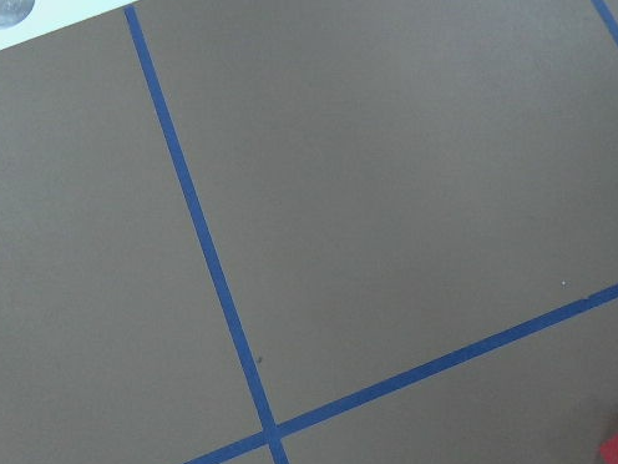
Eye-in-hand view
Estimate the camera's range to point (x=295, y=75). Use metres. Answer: 0.518 metres
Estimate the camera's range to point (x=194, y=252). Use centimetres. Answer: 48.8 centimetres
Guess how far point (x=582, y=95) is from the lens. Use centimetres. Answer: 49.2 centimetres
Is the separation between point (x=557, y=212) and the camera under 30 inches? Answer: Yes
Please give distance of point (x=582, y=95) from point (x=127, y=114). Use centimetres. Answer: 40.1 centimetres
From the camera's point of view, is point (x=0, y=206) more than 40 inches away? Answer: No
